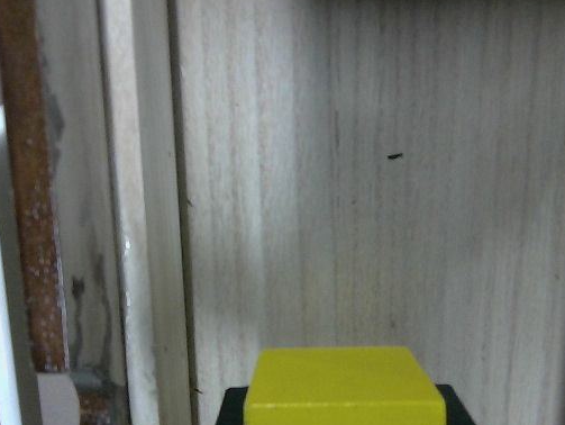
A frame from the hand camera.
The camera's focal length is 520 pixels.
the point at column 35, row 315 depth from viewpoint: 5in.
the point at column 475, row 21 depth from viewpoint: 7in.
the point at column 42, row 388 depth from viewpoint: 7in.
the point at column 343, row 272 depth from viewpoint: 7in.
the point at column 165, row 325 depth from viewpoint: 6in.
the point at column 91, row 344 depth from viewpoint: 5in.
